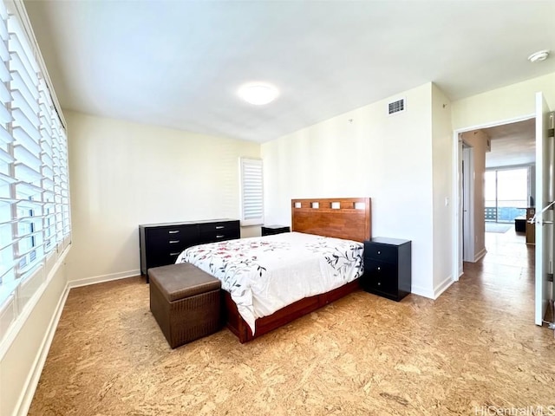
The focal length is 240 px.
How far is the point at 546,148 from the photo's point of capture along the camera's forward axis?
251cm

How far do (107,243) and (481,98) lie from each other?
19.9ft

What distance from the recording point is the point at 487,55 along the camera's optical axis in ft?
7.90

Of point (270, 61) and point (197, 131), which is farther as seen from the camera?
point (197, 131)

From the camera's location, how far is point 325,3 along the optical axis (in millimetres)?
1729

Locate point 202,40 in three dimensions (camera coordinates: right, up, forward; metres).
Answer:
(-0.66, 1.47, 2.09)

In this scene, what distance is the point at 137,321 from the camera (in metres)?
2.56

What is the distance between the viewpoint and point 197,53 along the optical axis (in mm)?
2260

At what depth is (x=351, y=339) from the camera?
217 cm

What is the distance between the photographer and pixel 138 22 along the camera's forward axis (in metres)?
1.87

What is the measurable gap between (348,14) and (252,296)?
2.42 metres

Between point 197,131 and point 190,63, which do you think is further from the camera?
point 197,131

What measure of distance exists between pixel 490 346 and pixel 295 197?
3.61m

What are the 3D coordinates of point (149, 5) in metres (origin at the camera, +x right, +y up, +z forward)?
(-0.92, 1.45, 1.71)

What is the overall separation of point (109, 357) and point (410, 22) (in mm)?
3690

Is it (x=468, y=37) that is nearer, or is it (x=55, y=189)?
(x=468, y=37)

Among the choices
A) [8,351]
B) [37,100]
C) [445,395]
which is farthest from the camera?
[37,100]

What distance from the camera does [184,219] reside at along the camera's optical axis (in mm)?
4770

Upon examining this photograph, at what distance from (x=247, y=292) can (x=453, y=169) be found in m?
3.47

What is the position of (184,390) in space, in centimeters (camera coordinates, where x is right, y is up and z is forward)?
(-63, -123, 161)

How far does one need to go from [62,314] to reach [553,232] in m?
5.67

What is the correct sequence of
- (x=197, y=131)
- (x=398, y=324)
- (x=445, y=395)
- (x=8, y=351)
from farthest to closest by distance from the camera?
1. (x=197, y=131)
2. (x=398, y=324)
3. (x=445, y=395)
4. (x=8, y=351)

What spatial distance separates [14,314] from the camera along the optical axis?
1.35 meters
